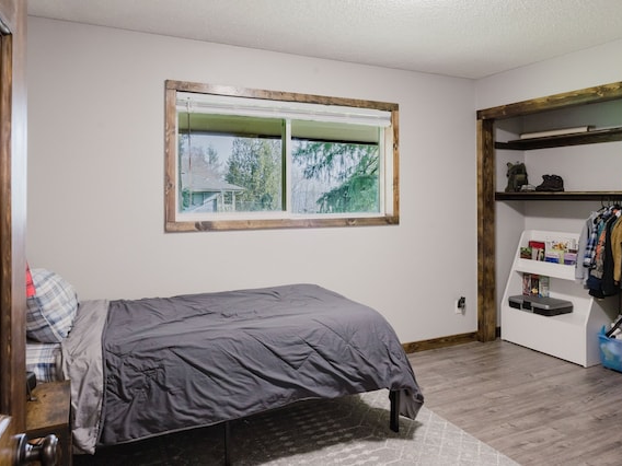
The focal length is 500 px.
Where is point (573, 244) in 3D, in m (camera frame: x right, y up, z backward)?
(2.45, -0.11, -4.74)

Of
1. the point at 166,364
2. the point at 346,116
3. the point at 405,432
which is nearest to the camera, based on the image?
the point at 166,364

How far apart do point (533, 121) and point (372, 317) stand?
3.39 meters

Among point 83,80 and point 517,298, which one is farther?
point 517,298

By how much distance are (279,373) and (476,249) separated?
3.10 meters

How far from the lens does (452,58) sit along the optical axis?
426 cm

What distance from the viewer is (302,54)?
4.06m

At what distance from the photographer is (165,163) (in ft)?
11.9

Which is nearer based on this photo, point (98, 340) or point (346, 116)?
point (98, 340)

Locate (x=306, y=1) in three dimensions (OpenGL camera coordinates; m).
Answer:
(-0.03, 1.40, -3.01)

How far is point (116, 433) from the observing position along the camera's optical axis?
224 cm

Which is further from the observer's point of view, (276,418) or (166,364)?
(276,418)

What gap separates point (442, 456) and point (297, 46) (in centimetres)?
301

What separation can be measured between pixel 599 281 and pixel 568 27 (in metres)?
1.99

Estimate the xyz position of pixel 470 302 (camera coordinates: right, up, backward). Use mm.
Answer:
(1596, -698, -5048)

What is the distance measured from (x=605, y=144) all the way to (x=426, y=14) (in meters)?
2.40

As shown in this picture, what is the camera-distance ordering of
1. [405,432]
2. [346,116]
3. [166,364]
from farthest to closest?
1. [346,116]
2. [405,432]
3. [166,364]

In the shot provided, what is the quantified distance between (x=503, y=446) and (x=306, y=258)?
201cm

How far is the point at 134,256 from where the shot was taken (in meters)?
3.57

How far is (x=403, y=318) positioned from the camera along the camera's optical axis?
467cm

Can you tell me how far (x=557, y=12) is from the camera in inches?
128

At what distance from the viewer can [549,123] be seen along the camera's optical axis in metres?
5.08

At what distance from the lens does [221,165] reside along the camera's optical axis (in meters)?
4.01
